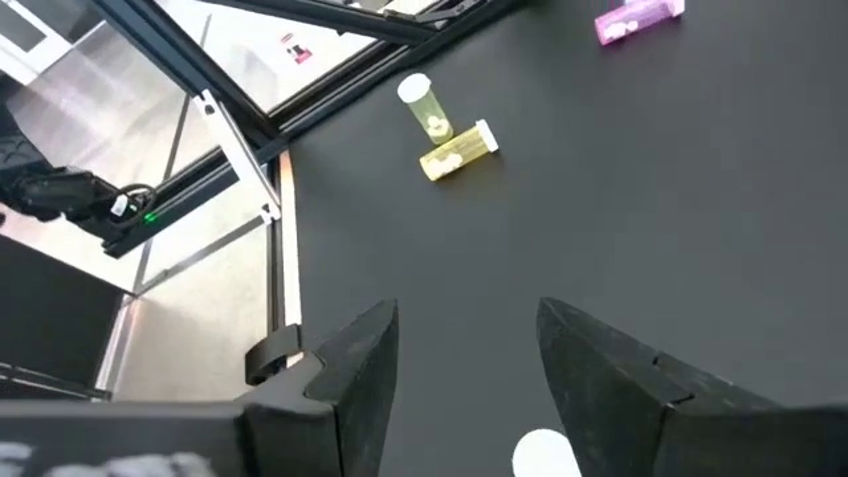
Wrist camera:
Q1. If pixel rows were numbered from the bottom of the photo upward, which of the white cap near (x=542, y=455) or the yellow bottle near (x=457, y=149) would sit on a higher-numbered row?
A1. the yellow bottle

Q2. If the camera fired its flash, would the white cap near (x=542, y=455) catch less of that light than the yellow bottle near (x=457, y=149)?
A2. no

